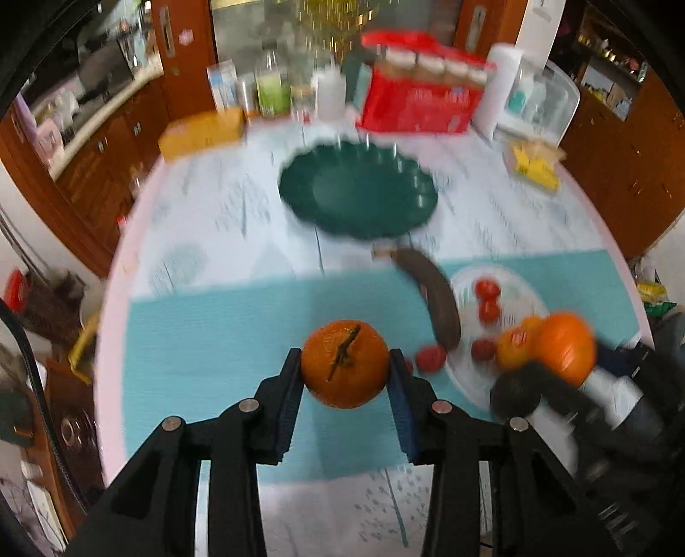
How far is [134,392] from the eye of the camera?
230 millimetres

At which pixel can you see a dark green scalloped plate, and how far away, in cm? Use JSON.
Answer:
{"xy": [359, 193], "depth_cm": 38.0}

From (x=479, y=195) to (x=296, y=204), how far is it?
329 millimetres

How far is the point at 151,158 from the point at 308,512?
1.981 m

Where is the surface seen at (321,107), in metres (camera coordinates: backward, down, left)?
(-0.480, -0.404, 0.043)

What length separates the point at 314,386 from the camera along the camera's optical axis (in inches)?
4.29

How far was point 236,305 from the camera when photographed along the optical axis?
0.961 ft

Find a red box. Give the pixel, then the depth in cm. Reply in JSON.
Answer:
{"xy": [417, 107], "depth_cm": 42.0}

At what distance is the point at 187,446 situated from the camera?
0.204 ft

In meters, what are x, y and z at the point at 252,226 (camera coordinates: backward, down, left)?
(-0.348, -0.090, 0.124)

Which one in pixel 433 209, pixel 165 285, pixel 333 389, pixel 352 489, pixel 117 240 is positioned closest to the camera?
pixel 333 389

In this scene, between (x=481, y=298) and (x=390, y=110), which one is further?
(x=390, y=110)

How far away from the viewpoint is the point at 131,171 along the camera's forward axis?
1.067 m

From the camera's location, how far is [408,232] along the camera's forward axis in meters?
0.327

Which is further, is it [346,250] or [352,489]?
[346,250]

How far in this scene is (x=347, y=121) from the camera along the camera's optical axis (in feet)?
1.658

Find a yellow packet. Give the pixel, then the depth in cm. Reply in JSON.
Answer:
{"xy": [535, 166], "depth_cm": 41.6}

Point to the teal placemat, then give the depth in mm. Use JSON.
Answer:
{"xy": [214, 338], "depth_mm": 273}

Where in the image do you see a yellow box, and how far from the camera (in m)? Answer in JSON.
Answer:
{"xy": [201, 133], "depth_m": 0.404}

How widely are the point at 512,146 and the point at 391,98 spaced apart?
0.314m

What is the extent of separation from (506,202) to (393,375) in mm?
476

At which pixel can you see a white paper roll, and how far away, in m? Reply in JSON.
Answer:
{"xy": [499, 90], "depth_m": 0.393}

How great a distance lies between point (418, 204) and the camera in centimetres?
37.1
